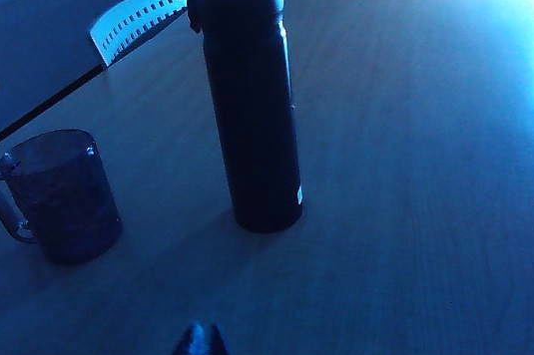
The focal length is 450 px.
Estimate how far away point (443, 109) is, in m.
0.541
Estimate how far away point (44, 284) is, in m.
0.389
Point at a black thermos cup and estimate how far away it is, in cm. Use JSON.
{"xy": [242, 23], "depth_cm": 30.7}
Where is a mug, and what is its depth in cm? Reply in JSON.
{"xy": [53, 174], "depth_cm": 35.6}
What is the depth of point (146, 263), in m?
0.391
